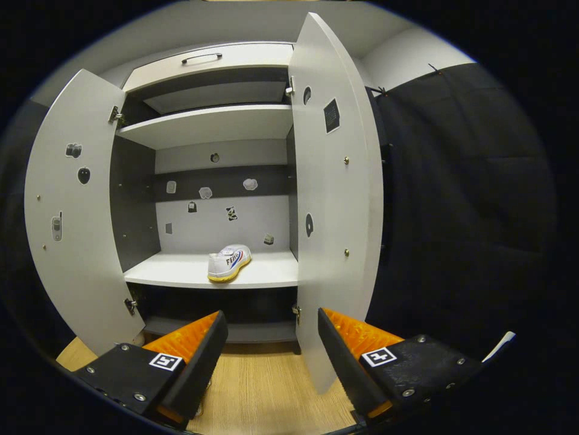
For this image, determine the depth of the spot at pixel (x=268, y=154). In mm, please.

666 millimeters

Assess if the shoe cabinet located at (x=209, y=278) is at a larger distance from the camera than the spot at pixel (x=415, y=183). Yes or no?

no

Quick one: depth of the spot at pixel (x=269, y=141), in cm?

66.0 centimeters

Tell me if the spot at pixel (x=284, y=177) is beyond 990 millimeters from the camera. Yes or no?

no

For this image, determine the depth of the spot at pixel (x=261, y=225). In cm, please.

69.2 centimeters

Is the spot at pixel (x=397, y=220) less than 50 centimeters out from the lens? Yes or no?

no

